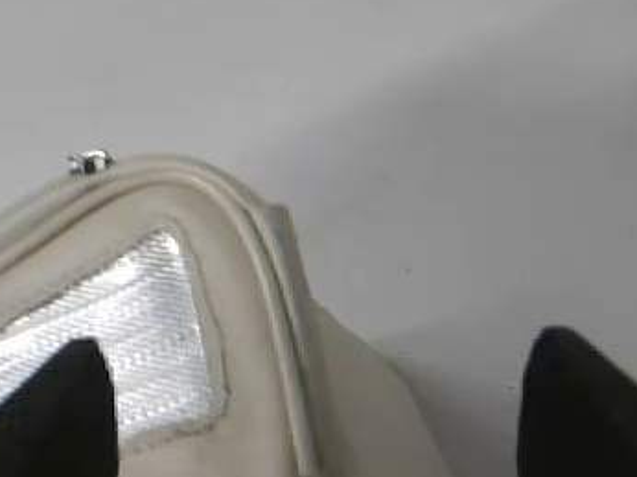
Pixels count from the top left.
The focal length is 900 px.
**Question:** Tell me the distance from the viewpoint to the spot at (81, 389). In cm, please.
**Answer:** 10.6 cm

**Question:** Tell me the distance from the viewpoint to the spot at (324, 39). In cm, please.
**Answer:** 36.0 cm

**Question:** Tell me the distance from the viewpoint to the spot at (256, 251). In cm, please.
**Answer:** 14.2 cm

**Question:** Tell me the distance from the viewpoint to the spot at (612, 181). In cm, please.
**Answer:** 29.5 cm

**Question:** Tell me the distance from the viewpoint to the spot at (520, 0). In cm, please.
**Answer:** 33.8 cm

**Question:** Tell me the distance from the viewpoint to the spot at (505, 102). In cm, please.
**Answer:** 32.1 cm

